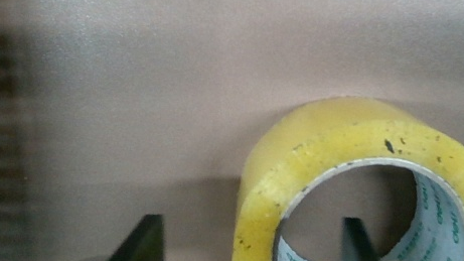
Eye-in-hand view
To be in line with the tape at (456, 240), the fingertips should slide 8.3 centimeters to the right.
